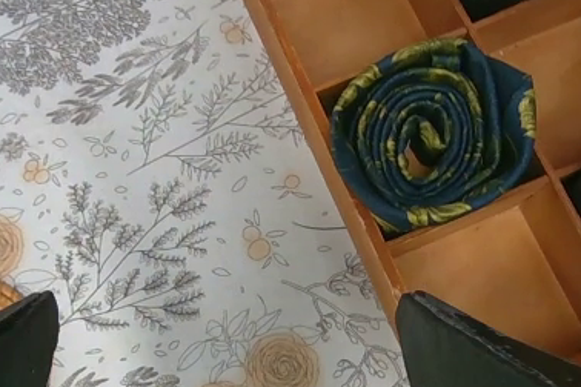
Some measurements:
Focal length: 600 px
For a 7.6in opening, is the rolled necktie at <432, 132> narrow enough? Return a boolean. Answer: True
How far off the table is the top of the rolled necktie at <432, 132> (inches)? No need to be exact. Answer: The top of the rolled necktie at <432, 132> is 3in above the table.
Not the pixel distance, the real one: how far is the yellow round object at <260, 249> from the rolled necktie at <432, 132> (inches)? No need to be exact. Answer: The rolled necktie at <432, 132> lies at a distance from the yellow round object at <260, 249> of about 4in.
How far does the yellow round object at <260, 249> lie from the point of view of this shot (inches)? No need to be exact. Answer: The yellow round object at <260, 249> is at a depth of 13in.
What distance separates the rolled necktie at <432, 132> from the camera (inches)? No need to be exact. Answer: From the lens, the rolled necktie at <432, 132> is about 12in away.
